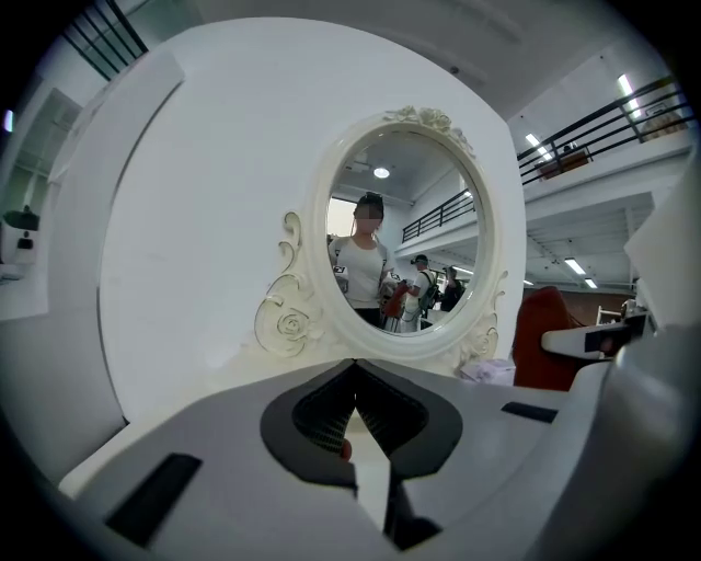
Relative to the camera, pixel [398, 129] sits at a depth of 36.1 cm.
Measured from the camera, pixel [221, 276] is 30.6 cm away.
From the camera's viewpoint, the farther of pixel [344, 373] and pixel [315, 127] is pixel [315, 127].
